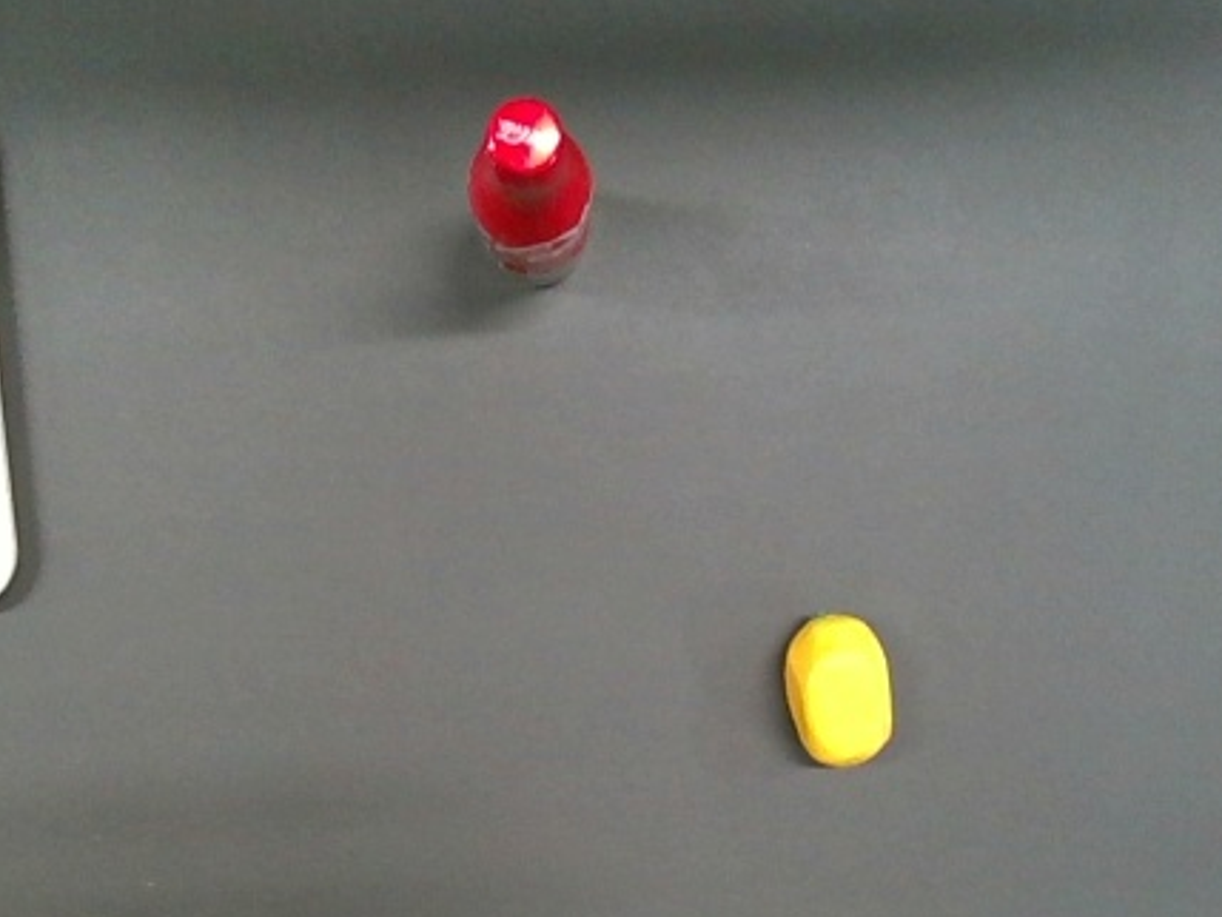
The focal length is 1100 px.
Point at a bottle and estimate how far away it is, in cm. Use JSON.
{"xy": [531, 175], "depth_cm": 40.1}
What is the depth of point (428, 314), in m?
0.567
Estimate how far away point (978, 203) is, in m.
0.559
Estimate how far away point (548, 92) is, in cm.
55.0
